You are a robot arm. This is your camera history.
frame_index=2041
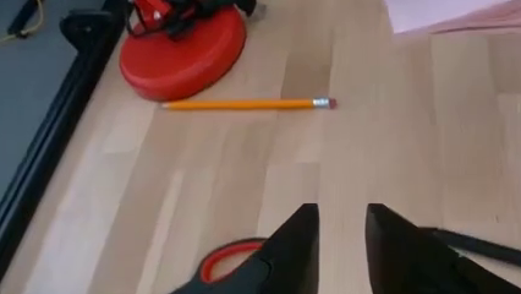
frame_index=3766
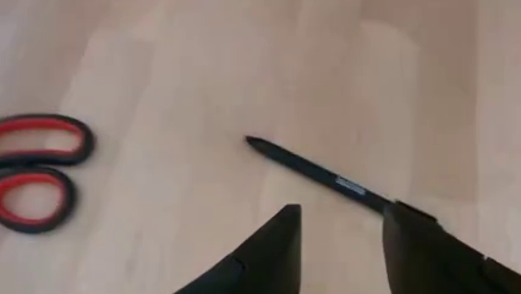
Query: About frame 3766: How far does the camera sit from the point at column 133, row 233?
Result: Approximately 241 mm.
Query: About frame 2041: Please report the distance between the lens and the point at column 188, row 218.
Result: I'd say 344 mm.
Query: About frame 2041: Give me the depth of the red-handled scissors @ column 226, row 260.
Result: About 308 mm.
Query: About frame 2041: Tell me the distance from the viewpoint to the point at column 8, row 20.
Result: Estimated at 2748 mm.
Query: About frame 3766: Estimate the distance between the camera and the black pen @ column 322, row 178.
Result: Around 249 mm.
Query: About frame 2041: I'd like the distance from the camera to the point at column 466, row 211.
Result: Roughly 266 mm from the viewpoint.
